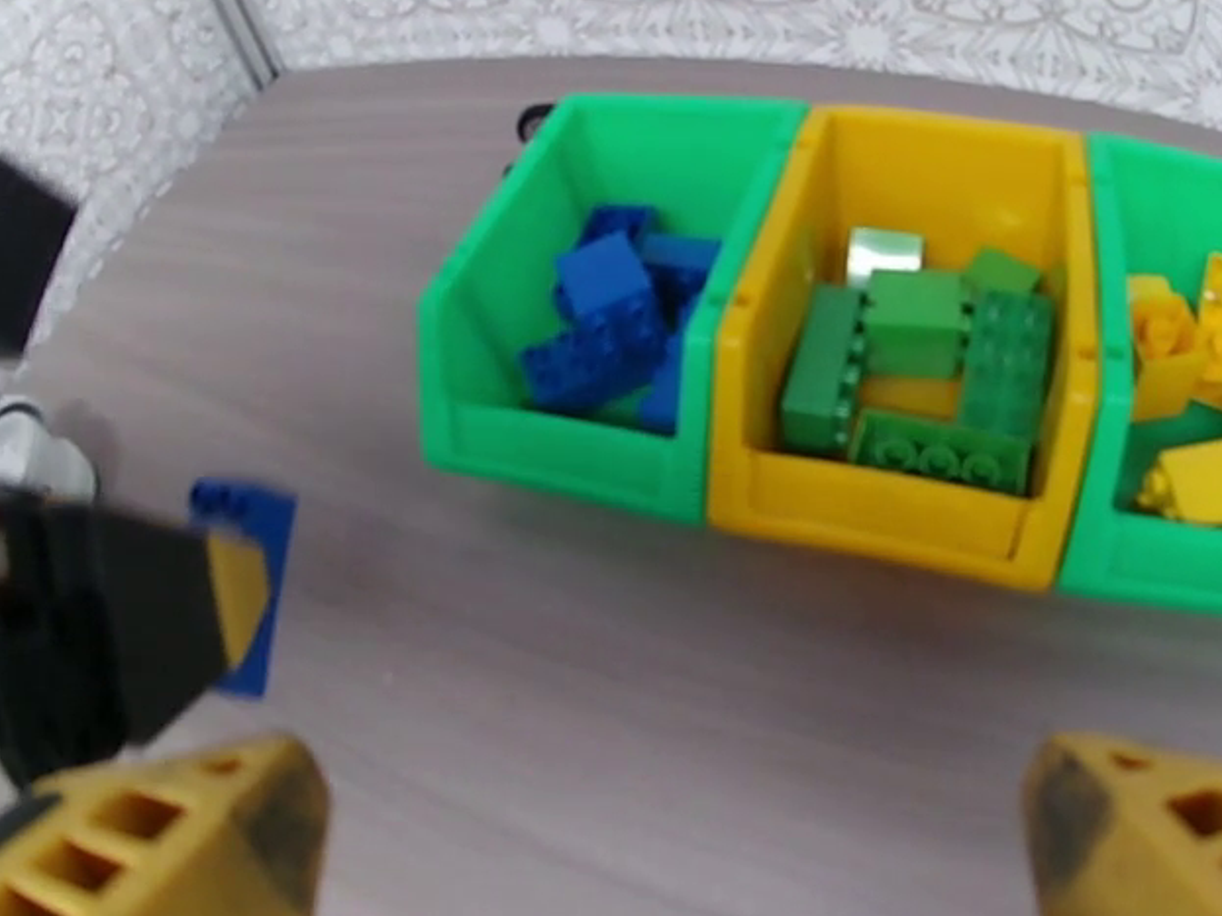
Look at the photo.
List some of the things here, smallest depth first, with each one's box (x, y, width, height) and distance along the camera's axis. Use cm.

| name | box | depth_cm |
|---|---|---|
| blue toy brick | [188, 477, 108, 221] | 21.8 |
| yellow toy brick | [1130, 286, 78, 136] | 26.6 |
| green toy brick | [849, 410, 183, 84] | 29.0 |
| green toy brick | [779, 284, 86, 171] | 29.4 |
| yellow toy brick | [1128, 275, 47, 29] | 29.6 |
| green toy brick | [957, 292, 98, 149] | 29.7 |
| blue toy brick | [637, 333, 46, 102] | 30.5 |
| green toy brick | [863, 269, 110, 110] | 30.8 |
| blue toy brick | [557, 231, 98, 89] | 32.5 |
| yellow plastic bin | [708, 108, 392, 482] | 32.9 |
| green toy brick | [965, 247, 77, 47] | 34.0 |
| blue toy brick | [518, 294, 149, 120] | 34.1 |
| blue toy brick | [639, 233, 83, 79] | 35.1 |
| green plastic bin | [418, 94, 390, 428] | 37.1 |
| blue toy brick | [577, 204, 80, 43] | 39.4 |

